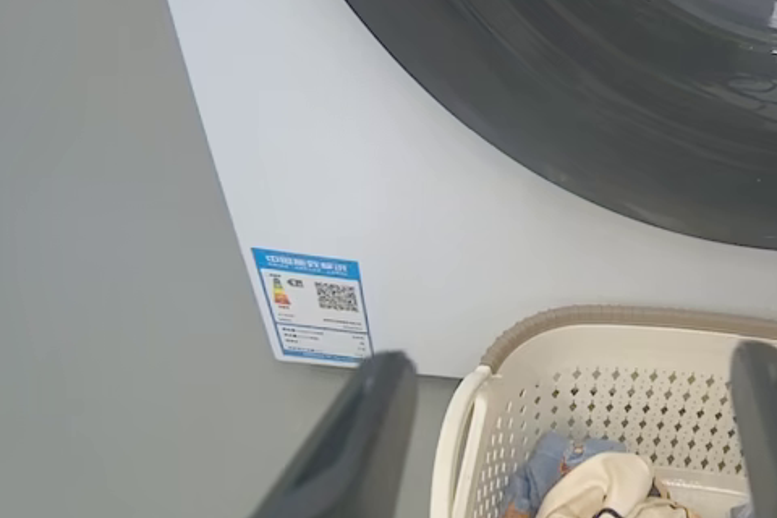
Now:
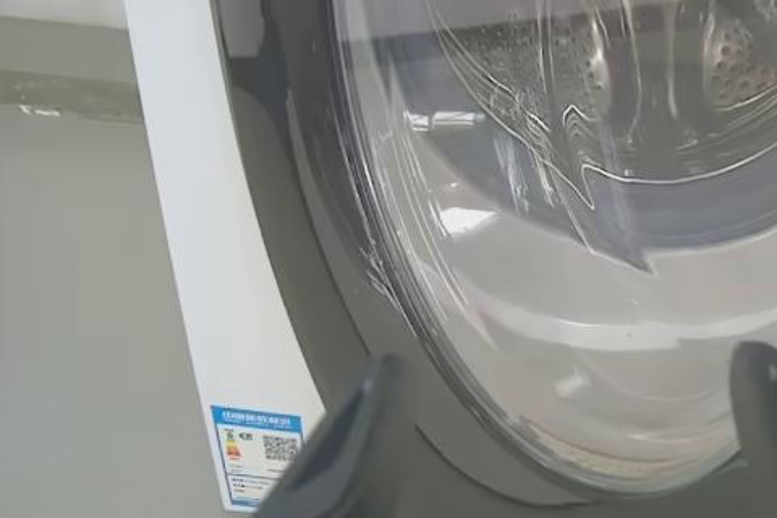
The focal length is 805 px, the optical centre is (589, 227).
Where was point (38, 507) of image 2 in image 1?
[66, 352]
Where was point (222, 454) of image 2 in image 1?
[269, 301]
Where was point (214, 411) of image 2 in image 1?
[256, 255]
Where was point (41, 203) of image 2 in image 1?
out of view
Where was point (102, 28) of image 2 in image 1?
out of view
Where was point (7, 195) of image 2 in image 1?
out of view
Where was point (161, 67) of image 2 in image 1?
out of view
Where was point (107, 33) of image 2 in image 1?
out of view
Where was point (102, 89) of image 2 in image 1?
out of view
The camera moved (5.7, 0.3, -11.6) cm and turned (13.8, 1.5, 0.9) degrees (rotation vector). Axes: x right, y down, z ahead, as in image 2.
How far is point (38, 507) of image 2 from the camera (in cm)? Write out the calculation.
Match in image 1: (66, 352)
Lens distortion: too large to triangulate
Depth by eye ≈ 64.0 cm
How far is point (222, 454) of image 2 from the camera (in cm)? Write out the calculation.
Match in image 1: (269, 301)
Lens distortion: small
Without the rotation = (269, 301) rotated by (-13.8, -1.5, -0.9) degrees = (229, 513)
Parallax in y = 513 − 454 = 59 px
Pixels from centre = 513 − 227 = 286 px
Depth = (focal length × move down − pixels from centre × move ahead) / parallax = (805 × 0.3 − 286 × (-11.6)) / 59 = (241.5 − (-3317.6)) / 59 = 3559.1 / 59 = 60.3 cm
